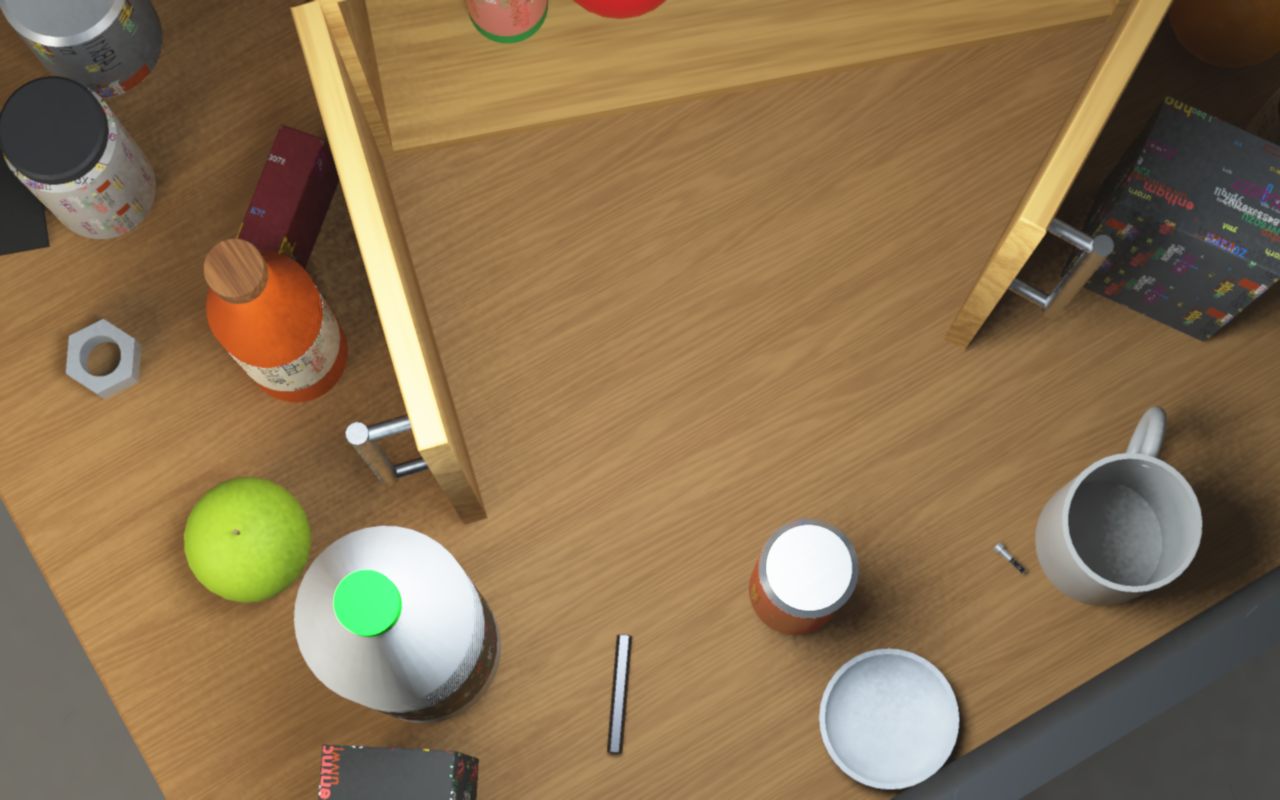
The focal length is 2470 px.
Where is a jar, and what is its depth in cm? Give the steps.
Location: (76, 157)
Edge pixels: (32, 192), (120, 123)
Apparent size = sqrt((120 - 32)^2 + (192 - 123)^2) = 112 px
Real size: about 6.1 cm
Depth = focal length * real size / apparent size = 2470 * 6.1 / 112 = 134.5 cm
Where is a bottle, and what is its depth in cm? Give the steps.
Location: (397, 625)
Edge pixels: (367, 706), (433, 540)
Apparent size = sqrt((433 - 367)^2 + (706 - 540)^2) = 179 px
Real size: about 8.6 cm
Depth = focal length * real size / apparent size = 2470 * 8.6 / 179 = 118.7 cm
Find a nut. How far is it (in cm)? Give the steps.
Location: (84, 347)
Edge pixels: (69, 336), (138, 381)
Apparent size = sqrt((138 - 69)^2 + (381 - 336)^2) = 82 px
Real size: about 4.9 cm
Depth = focal length * real size / apparent size = 2470 * 4.9 / 82 = 147.6 cm
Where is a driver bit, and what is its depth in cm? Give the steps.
Location: (619, 694)
Edge pixels: (614, 752), (624, 635)
Apparent size = sqrt((624 - 614)^2 + (752 - 635)^2) = 117 px
Real size: about 6.7 cm
Depth = focal length * real size / apparent size = 2470 * 6.7 / 117 = 141.4 cm
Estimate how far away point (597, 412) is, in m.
1.458
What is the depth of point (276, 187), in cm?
139.6
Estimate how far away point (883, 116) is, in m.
1.488
